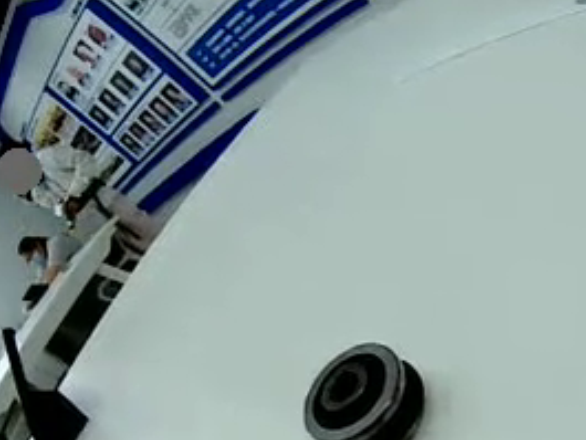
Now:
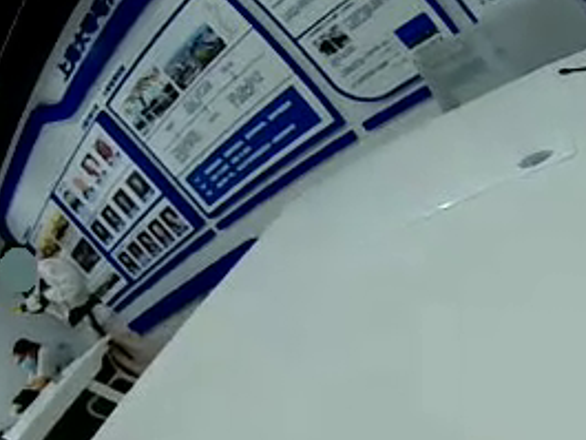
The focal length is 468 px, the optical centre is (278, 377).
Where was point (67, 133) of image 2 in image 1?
[56, 24]
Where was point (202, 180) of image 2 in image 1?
[203, 53]
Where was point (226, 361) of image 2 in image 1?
[249, 210]
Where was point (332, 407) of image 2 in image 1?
[394, 237]
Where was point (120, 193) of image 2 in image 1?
[117, 75]
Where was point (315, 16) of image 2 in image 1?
out of view
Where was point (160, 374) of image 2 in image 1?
[174, 237]
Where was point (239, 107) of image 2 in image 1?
out of view
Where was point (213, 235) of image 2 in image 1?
[218, 107]
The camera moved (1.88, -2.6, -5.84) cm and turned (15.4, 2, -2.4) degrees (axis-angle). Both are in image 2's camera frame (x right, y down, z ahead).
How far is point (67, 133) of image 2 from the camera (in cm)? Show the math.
Same point in image 1: (56, 24)
Lens distortion: too large to triangulate
Estimated depth: about 274.8 cm
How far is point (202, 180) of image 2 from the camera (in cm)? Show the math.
Same point in image 1: (203, 53)
Lens distortion: too large to triangulate
Estimated depth: about 266.9 cm
